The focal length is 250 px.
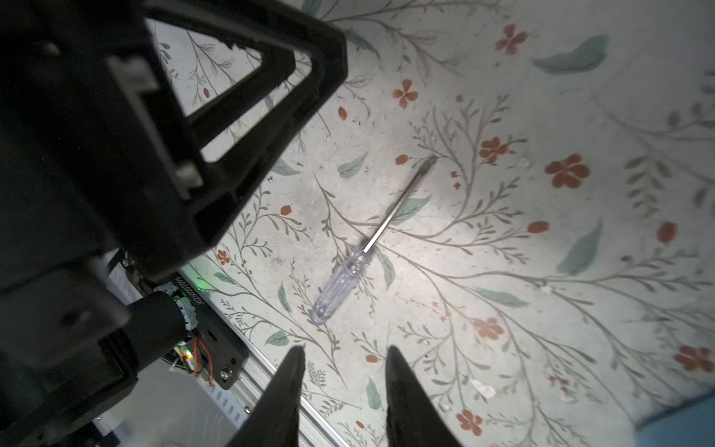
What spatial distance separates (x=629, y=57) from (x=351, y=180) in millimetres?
145

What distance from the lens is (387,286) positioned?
18.4 cm

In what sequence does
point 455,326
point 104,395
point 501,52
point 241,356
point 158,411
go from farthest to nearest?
1. point 158,411
2. point 241,356
3. point 104,395
4. point 455,326
5. point 501,52

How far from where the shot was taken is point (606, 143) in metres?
0.12

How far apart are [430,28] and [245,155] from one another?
127mm

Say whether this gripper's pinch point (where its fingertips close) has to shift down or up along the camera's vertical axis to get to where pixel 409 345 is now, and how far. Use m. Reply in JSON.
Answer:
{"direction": "down", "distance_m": 0.039}

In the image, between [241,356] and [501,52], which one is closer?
[501,52]

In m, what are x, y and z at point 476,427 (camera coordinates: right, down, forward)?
(0.095, 0.141, 0.180)

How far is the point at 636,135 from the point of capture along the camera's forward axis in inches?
4.52

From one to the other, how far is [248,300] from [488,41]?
0.27 meters

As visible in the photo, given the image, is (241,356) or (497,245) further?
(241,356)

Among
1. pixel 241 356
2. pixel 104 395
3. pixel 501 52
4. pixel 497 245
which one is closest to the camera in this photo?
pixel 501 52

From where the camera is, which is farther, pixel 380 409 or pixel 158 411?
pixel 158 411

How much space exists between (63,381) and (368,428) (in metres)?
0.24

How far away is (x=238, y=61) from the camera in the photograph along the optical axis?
0.19 m

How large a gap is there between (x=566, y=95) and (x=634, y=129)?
3.1cm

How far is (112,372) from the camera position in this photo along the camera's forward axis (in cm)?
20.8

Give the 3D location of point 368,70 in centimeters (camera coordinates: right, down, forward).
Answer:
(1.5, -8.6, 15.7)

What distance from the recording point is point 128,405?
17.80 inches

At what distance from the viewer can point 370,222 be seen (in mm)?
179

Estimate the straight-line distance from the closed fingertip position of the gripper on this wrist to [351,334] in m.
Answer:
0.12

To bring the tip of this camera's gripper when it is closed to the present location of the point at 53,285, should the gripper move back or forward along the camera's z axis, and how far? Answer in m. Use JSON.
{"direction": "back", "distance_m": 0.051}

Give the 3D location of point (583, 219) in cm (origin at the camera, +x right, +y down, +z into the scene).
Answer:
(12.3, 0.1, 12.9)

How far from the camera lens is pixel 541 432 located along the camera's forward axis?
16.1 cm

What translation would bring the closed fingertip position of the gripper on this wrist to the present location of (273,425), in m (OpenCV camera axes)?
(-0.016, -0.004, -0.034)

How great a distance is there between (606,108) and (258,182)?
0.520ft

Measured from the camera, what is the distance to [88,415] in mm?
196
